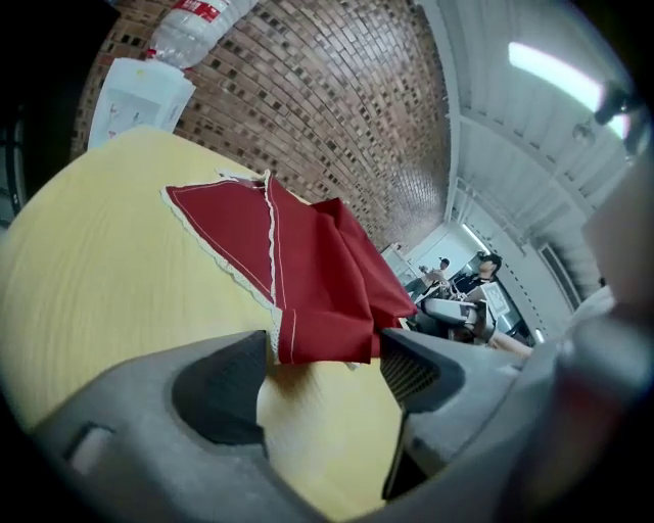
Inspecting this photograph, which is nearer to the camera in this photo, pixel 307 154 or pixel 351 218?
pixel 351 218

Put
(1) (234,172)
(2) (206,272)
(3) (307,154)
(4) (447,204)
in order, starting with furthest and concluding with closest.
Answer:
(4) (447,204) > (3) (307,154) > (1) (234,172) > (2) (206,272)

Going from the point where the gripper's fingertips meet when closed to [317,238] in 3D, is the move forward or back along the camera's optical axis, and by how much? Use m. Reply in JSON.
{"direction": "forward", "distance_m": 0.156}

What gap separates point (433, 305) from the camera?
198 millimetres

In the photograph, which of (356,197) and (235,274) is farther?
(356,197)

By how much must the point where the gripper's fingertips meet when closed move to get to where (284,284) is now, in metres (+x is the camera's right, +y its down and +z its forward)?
(-0.054, -0.024, 0.052)

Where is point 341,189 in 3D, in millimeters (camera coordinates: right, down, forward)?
(141, -662, 1422)

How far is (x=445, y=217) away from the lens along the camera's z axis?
3.719 m

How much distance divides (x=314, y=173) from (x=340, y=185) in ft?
1.063

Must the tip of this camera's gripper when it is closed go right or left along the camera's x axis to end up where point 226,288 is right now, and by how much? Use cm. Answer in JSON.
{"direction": "left", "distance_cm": 8.9}

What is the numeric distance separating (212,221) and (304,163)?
1.128 metres

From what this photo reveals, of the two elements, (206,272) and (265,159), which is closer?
(206,272)

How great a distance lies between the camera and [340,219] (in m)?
0.322

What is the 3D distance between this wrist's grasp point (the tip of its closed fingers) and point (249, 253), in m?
0.114

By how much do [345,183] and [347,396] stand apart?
1.531 metres

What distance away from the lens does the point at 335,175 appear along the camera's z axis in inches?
49.48

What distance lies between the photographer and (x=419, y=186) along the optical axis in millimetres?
1993

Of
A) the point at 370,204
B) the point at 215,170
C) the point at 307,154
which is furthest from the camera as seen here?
the point at 370,204

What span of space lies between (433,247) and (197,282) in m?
5.114

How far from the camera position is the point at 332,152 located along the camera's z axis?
3.531 feet

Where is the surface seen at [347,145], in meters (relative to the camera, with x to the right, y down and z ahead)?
(0.166, -0.900, 1.075)

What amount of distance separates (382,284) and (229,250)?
0.699ft

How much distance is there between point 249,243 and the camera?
0.161 meters

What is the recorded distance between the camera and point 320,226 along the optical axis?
28.8 cm

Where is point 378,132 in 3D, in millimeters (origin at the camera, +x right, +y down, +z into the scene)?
(438, -1072, 1070)

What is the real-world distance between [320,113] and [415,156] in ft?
4.243

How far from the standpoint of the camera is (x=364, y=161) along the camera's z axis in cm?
127.1
